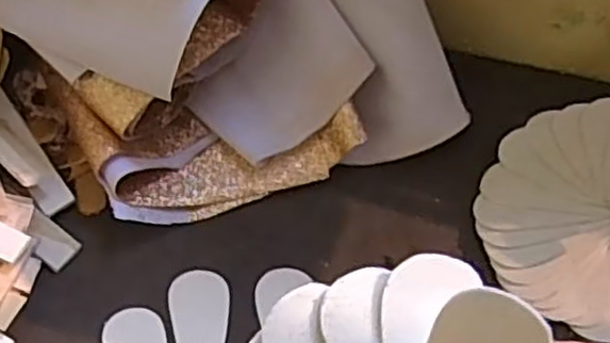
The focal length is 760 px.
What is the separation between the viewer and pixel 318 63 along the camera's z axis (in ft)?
1.45

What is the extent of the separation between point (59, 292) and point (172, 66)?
0.443ft

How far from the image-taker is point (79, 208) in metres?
0.42

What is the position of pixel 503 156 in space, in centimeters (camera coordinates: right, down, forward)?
(11.0, -0.8, 45.5)

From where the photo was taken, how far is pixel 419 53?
44.3 centimetres

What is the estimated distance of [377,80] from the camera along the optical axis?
44.1cm

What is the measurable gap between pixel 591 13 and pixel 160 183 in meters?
0.26

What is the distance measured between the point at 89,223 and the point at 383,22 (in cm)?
19.8

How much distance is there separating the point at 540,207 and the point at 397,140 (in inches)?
3.32

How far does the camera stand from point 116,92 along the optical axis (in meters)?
0.41

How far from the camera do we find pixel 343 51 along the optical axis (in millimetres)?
438

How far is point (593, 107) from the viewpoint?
0.46 metres

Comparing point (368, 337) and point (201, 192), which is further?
point (201, 192)

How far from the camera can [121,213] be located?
400 millimetres

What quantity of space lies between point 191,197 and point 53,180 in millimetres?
80

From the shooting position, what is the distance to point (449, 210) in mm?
441

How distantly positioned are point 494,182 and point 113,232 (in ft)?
0.71

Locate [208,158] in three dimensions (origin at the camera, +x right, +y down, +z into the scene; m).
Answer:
(-0.057, -0.008, 0.441)

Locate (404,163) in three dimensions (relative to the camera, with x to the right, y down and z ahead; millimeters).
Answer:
(56, -4, 455)
